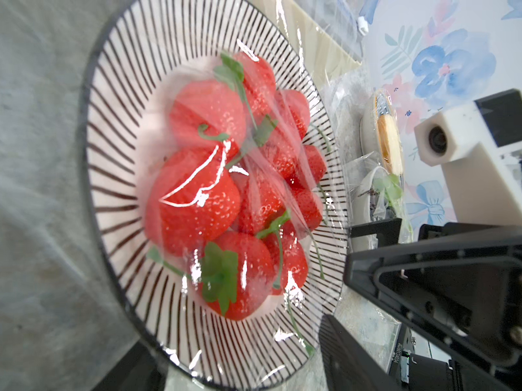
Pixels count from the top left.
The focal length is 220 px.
To bring the tool in line with the strawberry plate seen at (173, 93), nudge it left.
The remaining forward travel before the fingers are even with the strawberry plate seen at (173, 93) is 0.058 m.
Distance from the claw tips to the striped plate seen at (236, 356) is estimated at 0.026 m.
On the wrist cam picture, the strawberry plate seen at (173, 93) is away from where the fingers aim, vertically, by 0.083 m up.
